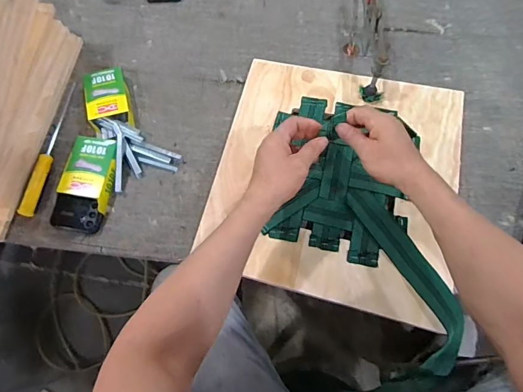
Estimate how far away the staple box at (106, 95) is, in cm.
75.1
